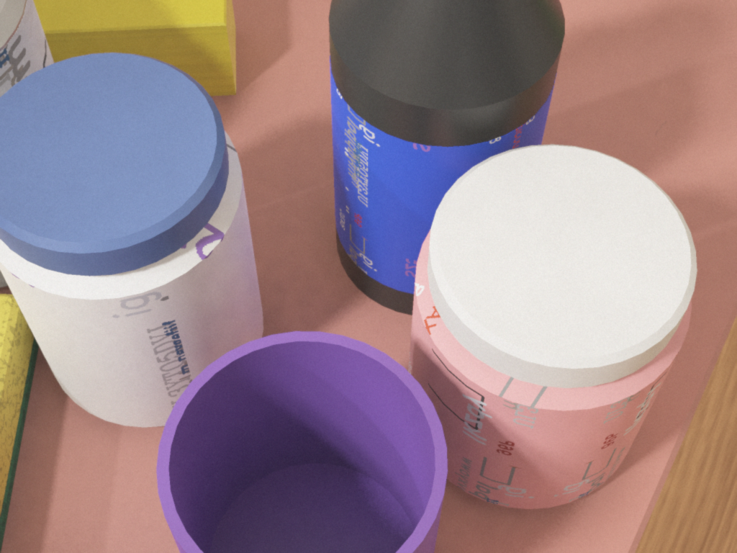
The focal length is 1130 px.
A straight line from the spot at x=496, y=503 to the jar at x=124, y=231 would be 149 mm long.
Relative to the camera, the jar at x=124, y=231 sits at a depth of 288 mm.
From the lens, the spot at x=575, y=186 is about 308 mm away.
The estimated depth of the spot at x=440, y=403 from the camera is 327 mm.
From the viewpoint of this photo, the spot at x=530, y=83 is 309 mm away.
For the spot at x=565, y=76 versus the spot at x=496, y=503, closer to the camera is the spot at x=496, y=503.
